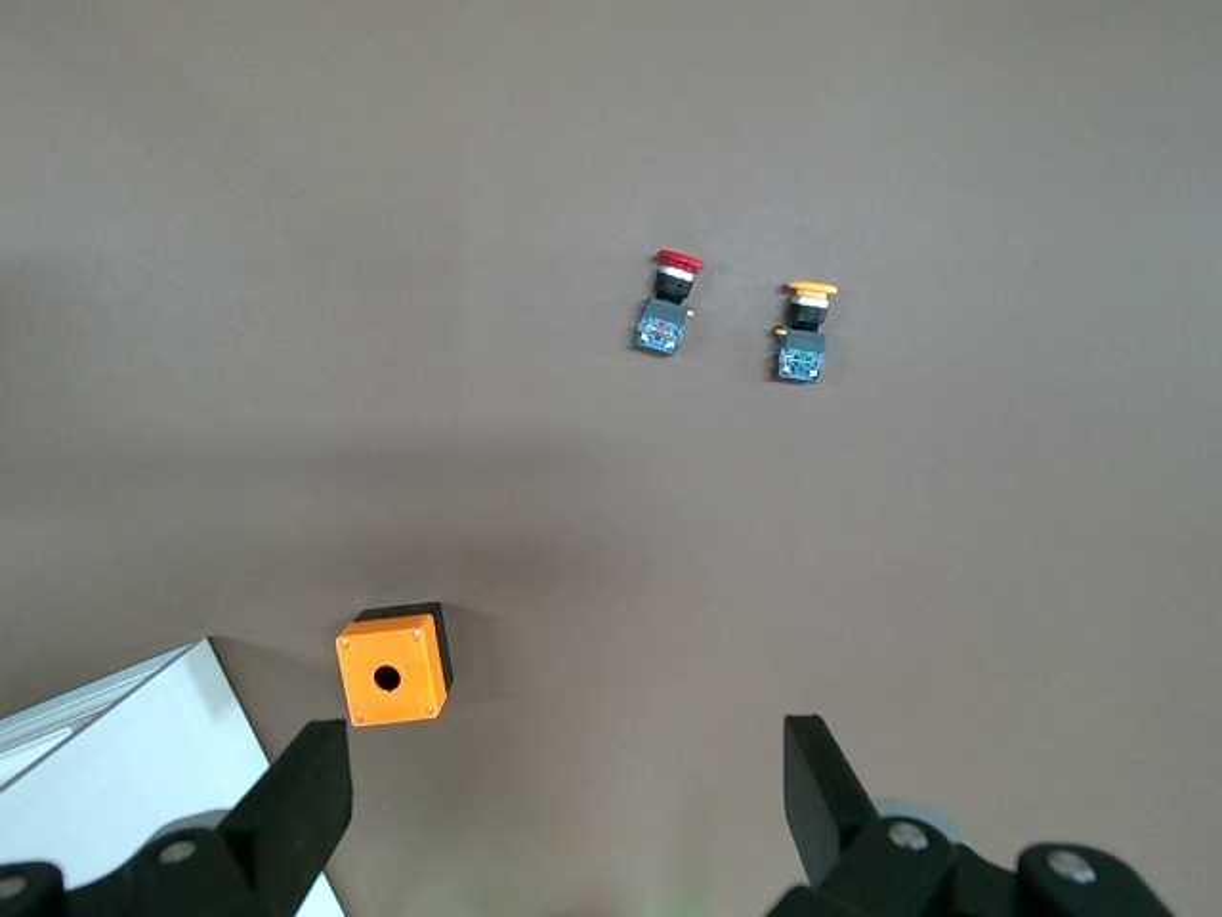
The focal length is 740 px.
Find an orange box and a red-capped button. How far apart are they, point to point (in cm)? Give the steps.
Orange box: at (392, 650), depth ≈ 58.4 cm
Red-capped button: at (669, 256), depth ≈ 57.2 cm
Difference across the image ≈ 37.7 cm
Depth difference = 58.4 - 57.2 = 1.2 cm
Straight-line distance = √(difference across the image² + depth difference²) = √(37.7² + 1.2²) = 37.7 cm
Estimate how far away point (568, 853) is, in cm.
67.8
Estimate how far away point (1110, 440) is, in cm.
61.2
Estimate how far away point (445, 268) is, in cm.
59.5
